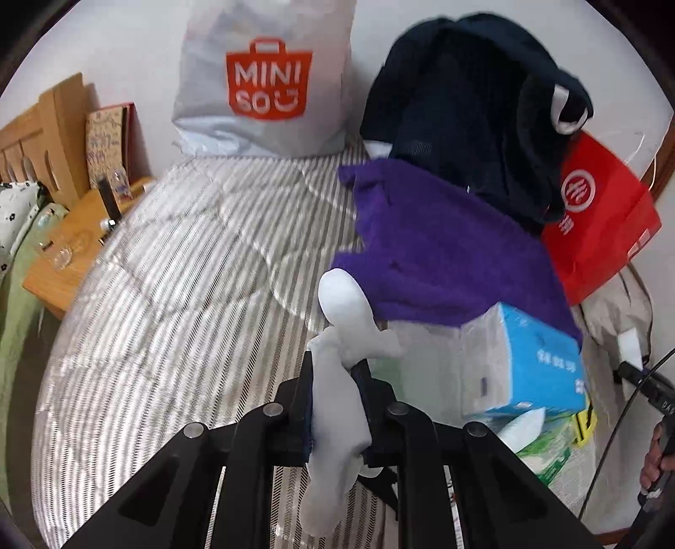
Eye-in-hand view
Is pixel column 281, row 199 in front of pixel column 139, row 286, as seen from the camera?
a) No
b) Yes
a

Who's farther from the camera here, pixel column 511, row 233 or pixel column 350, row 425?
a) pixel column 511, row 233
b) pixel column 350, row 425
a

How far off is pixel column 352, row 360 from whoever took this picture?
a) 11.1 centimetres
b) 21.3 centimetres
a

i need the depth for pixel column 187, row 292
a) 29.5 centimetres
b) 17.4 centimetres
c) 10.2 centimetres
b

